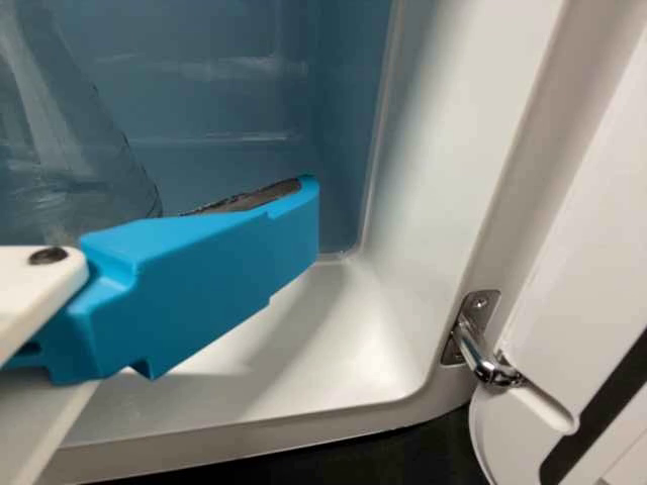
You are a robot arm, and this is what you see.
Let me know the depth of the surface at [470, 304]. Tell me briefly.
Looks like 13.4 centimetres.
Give the depth of the surface at [244, 459] relative to the camera. Tell me briefly.
Maybe 16.5 centimetres.
Looking at this photo, would you say the surface at [467, 426] is nearer to the camera than the surface at [496, 297]?
no
Work out how far the surface at [72, 464] is from the camera's viewpoint. Tell me briefly.
Looks like 14.5 centimetres.
Going by depth from the camera, is the surface at [533, 455] the nearer one relative to the surface at [235, 148]?
yes
need distance the surface at [496, 297] to the surface at [235, 148]
Tell me briefly.
roughly 22.1 centimetres
What distance separates the surface at [467, 426] from the surface at [470, 304]? Tell me briefly.
approx 6.2 centimetres
